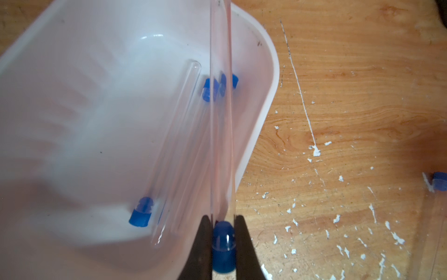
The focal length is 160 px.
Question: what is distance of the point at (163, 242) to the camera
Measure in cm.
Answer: roughly 14.6 cm

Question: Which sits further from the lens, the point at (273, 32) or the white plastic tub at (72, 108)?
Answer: the point at (273, 32)

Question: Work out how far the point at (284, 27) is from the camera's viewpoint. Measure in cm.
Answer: roughly 22.0 cm

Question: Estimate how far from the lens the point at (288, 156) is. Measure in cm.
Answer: roughly 18.8 cm

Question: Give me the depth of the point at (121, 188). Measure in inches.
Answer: roughly 5.7 in

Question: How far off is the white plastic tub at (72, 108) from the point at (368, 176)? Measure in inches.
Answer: roughly 13.3 in

